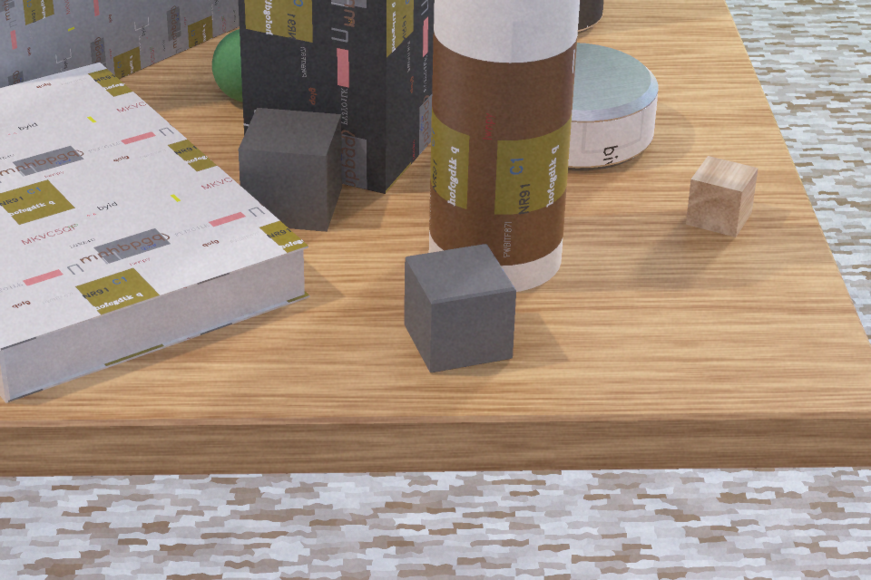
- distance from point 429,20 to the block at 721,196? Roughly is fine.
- 17 centimetres
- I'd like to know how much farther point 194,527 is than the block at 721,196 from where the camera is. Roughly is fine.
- 121 centimetres
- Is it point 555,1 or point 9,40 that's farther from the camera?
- point 9,40
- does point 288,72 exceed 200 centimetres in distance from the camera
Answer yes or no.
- no
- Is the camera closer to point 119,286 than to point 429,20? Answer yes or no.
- yes
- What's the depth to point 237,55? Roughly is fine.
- 94 centimetres
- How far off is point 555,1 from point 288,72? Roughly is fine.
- 18 centimetres
